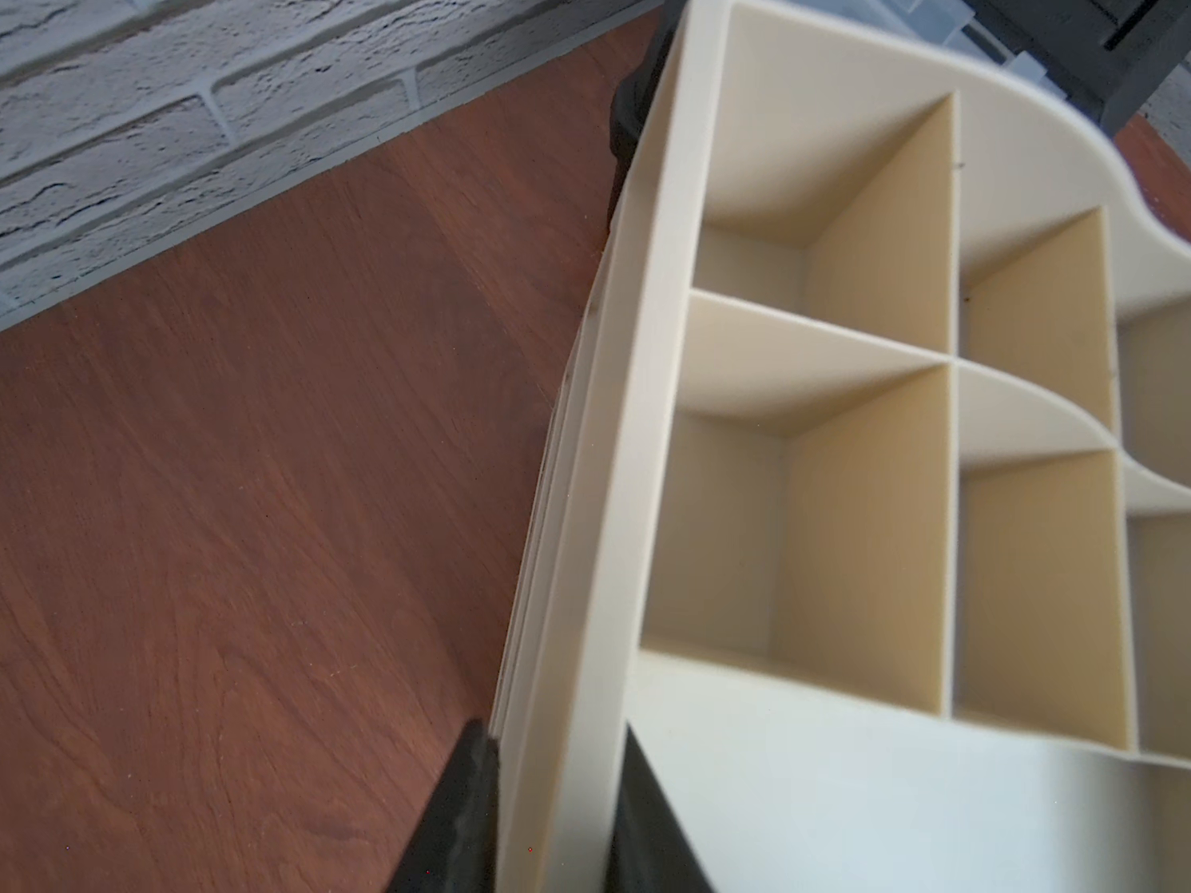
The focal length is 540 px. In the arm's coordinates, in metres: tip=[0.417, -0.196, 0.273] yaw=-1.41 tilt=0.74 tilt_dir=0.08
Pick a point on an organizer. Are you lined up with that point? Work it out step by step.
Organizer: at (909, 561)
Going straight down, the gripper lands at: (549, 733)
Offset right in the picture: about 0.072 m
Offset up in the picture: about 0.028 m
Picture right, in the arm's axes = (cos(yaw), sin(yaw)) = (cos(-1.41), sin(-1.41)) = (0.160, -0.987)
Picture up, in the arm's axes = (-sin(yaw), cos(yaw)) = (0.987, 0.160)
Move = offset right * picture right + offset up * picture up = 0.072 * (0.160, -0.987) + 0.028 * (0.987, 0.160) = (0.039, -0.067) m
Goal = tip + move = (0.417, -0.196) + (0.039, -0.067) = (0.456, -0.263) m
Length of the move = sqrt(0.039^2 + (-0.067)^2) = 0.078 m
Lined up (within 0.02 m)? 0.078 >= 0.02, so no
